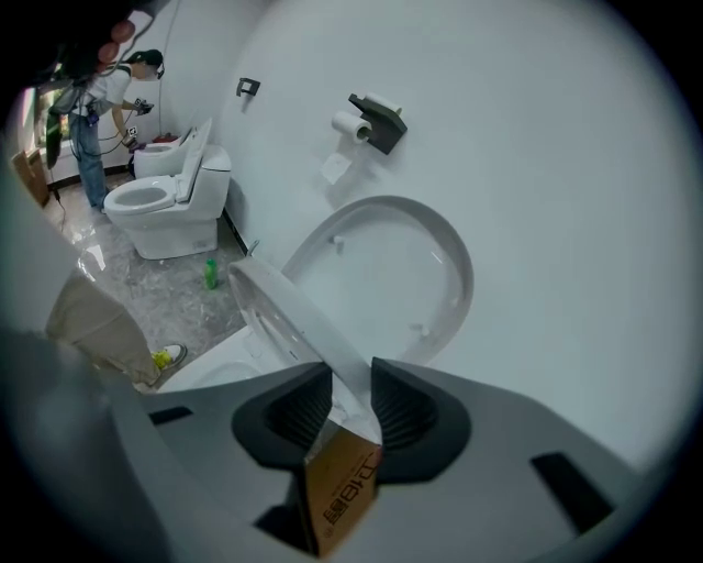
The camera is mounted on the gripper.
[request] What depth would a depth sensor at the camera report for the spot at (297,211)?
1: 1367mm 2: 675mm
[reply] 2: 675mm
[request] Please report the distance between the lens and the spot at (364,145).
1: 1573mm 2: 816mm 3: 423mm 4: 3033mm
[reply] 3: 423mm
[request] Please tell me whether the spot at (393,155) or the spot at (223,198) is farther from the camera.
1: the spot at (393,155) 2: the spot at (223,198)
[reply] 2: the spot at (223,198)
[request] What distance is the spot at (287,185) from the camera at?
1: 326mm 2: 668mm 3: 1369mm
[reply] 2: 668mm
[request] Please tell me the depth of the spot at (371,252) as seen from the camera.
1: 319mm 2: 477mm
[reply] 1: 319mm
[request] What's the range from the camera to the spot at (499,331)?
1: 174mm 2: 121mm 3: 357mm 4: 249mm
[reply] 3: 357mm
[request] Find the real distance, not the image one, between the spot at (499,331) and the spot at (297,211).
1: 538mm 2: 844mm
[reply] 2: 844mm
